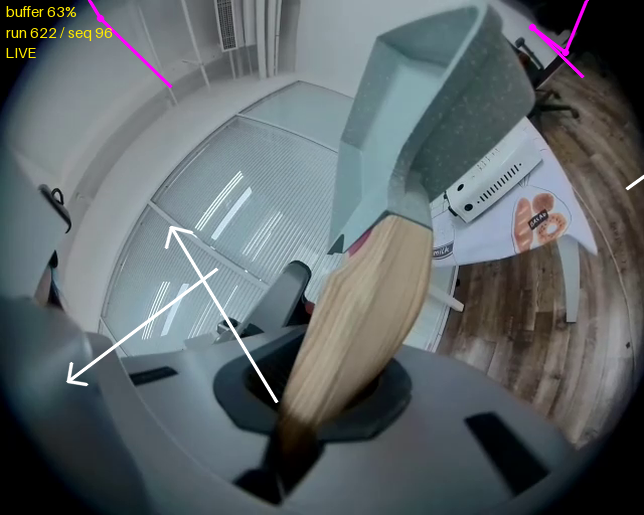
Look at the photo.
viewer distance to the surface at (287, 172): 96cm
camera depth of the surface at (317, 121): 112cm
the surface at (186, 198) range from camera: 83cm
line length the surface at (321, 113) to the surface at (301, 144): 54cm
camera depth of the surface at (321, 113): 116cm
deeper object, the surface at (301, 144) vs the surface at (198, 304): The surface at (301, 144)
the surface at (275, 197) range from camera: 91cm
